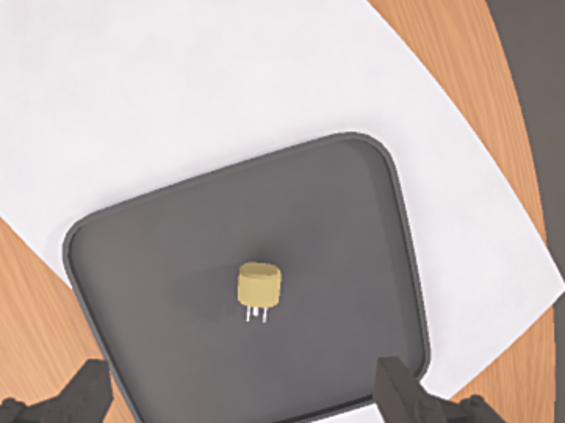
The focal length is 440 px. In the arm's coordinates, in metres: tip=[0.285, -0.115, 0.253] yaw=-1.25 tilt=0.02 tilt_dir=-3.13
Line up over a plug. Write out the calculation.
Plug: pixel (259, 287)
Spot straight below the gripper: (244, 238)
Error right in the image ≈ 0.010 m
Error up in the image ≈ -0.029 m
Image right, in the arm's axes = (cos(yaw), sin(yaw)) = (cos(-1.25), sin(-1.25)) = (0.315, -0.949)
Image up, in the arm's axes = (-sin(yaw), cos(yaw)) = (0.949, 0.315)
Move = error right × image right + error up × image up = 0.010 × (0.315, -0.949) + (-0.029) × (0.949, 0.315) = (-0.024, -0.019) m
New position = tip + move = (0.285, -0.115) + (-0.024, -0.019) = (0.261, -0.134) m
Distance to move = √((-0.024)² + (-0.019)²) = 0.031 m
Lined up already (within 0.02 m)? 0.031 ≥ 0.02, so no
